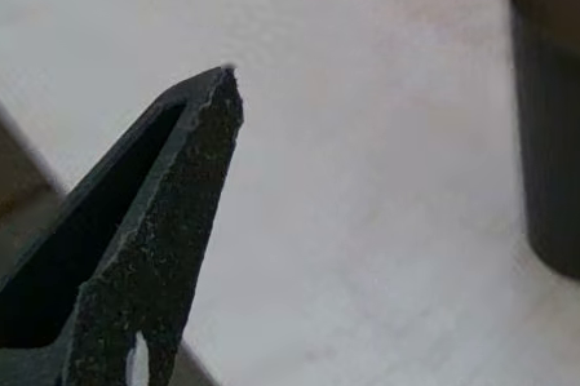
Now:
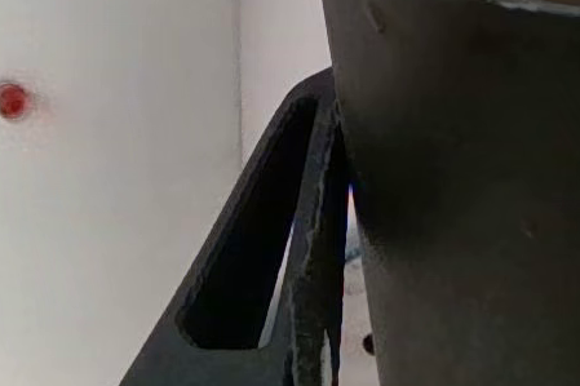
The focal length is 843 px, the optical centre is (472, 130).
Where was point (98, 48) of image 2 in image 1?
out of view
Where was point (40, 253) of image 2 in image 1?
out of view
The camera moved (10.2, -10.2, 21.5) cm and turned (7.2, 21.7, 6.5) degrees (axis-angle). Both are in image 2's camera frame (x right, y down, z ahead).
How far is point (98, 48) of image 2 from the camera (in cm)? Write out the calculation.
In image 1: out of view, so can't triangulate
Estimated depth ≈ 17.8 cm
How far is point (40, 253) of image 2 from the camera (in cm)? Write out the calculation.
In image 1: out of view, so can't triangulate
Estimated depth ≈ 20.4 cm
